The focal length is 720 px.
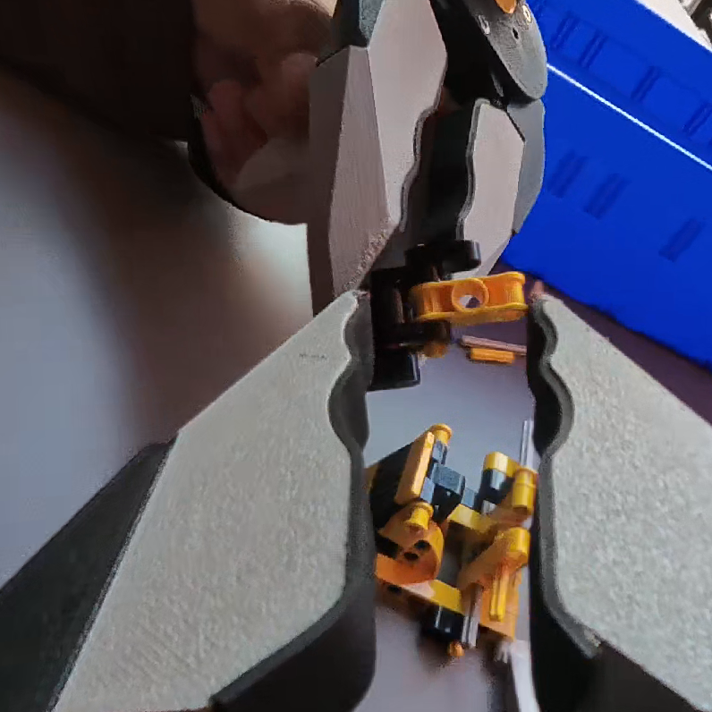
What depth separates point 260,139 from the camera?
0.804 feet

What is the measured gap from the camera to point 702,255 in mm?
339

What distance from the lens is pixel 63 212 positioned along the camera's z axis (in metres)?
0.277

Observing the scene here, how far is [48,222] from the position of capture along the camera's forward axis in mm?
271

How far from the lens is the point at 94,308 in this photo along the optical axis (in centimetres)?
25.4

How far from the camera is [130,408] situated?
0.770 ft

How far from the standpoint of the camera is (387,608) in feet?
0.731
